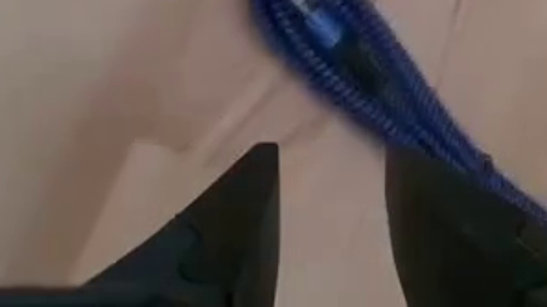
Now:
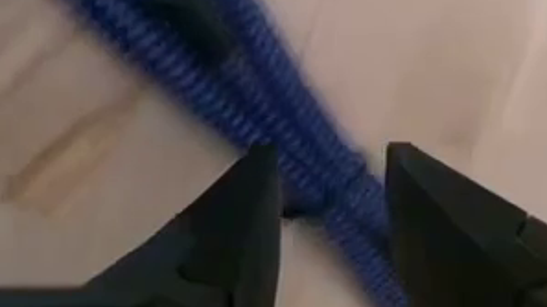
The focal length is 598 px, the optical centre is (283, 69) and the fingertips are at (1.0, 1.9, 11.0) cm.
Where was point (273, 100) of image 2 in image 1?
[418, 116]
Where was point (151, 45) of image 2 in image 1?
[335, 82]
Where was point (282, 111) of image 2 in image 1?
[425, 124]
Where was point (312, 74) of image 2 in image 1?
[445, 98]
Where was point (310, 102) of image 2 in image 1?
[445, 118]
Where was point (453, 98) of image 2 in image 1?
out of view
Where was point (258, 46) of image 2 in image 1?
[406, 79]
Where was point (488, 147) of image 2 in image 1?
out of view
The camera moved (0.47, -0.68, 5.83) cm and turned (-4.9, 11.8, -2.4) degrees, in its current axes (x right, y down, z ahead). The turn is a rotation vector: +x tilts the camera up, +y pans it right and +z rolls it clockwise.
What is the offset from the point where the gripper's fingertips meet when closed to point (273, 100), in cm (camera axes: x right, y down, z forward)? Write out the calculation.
Match in image 1: (418, 116)
Lens distortion: small
With the camera's turn undone = (418, 116) rotated by (4.9, -11.8, 2.4) degrees = (291, 67)
Parallax in y = 67 - 100 = -33 px
Pixels from centre = 67 - 69 = -2 px
Depth = (focal length · move down - pixels from centre · move ahead) / parallax = (598 · (-0.68) - (-2) · 5.83) / (-33) = (-406.64 - (-11.66)) / (-33) = -394.98 / (-33) = 12.0 cm
Right of the camera = (x - centre x) · depth / focal length = (273 - 283) · 12.0 / 598 = -0.2 cm
Down from the camera = (y - centre y) · depth / focal length = (100 - 69) · 12.0 / 598 = 0.6 cm
From the fingertips = (right, down, depth) - fingertips = (-0.2, 0.6, 12.0) - (1.0, 1.9, 11.0) = (-1.2, -1.3, 1.0) cm
Would the fingertips close on that exact spot? maybe
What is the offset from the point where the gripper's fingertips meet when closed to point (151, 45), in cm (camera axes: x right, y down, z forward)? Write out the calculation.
Match in image 1: (335, 82)
Lens distortion: small
With the camera's turn undone = (335, 82) rotated by (4.9, -11.8, 2.4) degrees = (212, 30)
Parallax in x = 212 - 151 = 61 px
Pixels from centre = 212 - 283 = -71 px
Depth = (focal length · move right - pixels from centre · move ahead) / parallax = (598 · 0.47 - (-71) · 5.83) / 61 = (281.06 - (-413.93)) / 61 = 694.99 / 61 = 11.4 cm
Right of the camera = (x - centre x) · depth / focal length = (151 - 283) · 11.4 / 598 = -2.5 cm
Down from the camera = (y - centre y) · depth / focal length = (45 - 69) · 11.4 / 598 = -0.5 cm
From the fingertips = (right, down, depth) - fingertips = (-2.5, -0.5, 11.4) - (1.0, 1.9, 11.0) = (-3.5, -2.4, 0.4) cm
Would the fingertips close on that exact spot? no
